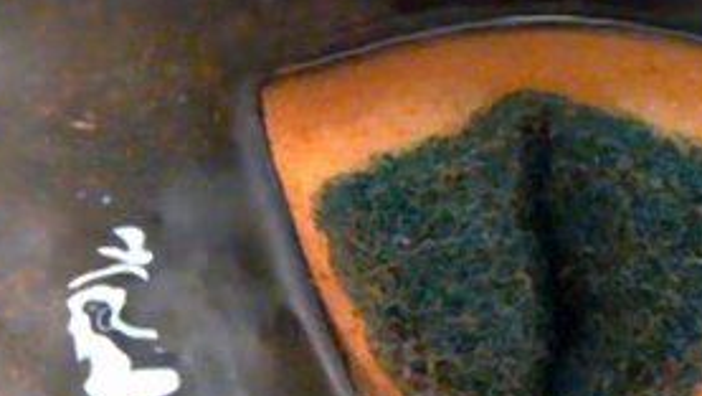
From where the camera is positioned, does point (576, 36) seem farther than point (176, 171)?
No

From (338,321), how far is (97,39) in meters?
0.041

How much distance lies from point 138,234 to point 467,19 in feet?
0.148

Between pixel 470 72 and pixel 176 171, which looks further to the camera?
pixel 176 171

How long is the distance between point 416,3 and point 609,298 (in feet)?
0.124

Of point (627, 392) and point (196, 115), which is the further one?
point (196, 115)

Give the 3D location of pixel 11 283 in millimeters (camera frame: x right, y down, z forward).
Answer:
(-38, 10, 106)

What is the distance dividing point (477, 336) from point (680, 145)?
2.5 cm

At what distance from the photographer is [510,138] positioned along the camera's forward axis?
0.240 feet

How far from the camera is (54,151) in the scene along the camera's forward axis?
0.329 feet

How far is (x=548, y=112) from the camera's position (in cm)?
7.3

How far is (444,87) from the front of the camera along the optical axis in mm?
76

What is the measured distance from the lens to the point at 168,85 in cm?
9.6

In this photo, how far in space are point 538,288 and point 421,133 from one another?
1.8 cm

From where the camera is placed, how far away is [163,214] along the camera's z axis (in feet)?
0.330

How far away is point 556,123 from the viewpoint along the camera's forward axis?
73mm

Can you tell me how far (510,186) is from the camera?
0.073 m

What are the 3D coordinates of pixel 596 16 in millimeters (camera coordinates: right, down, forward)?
(26, -20, 85)

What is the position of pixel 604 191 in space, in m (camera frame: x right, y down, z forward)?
(0.023, -0.001, 0.071)

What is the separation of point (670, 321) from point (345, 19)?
0.152ft

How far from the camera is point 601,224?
7.2 centimetres
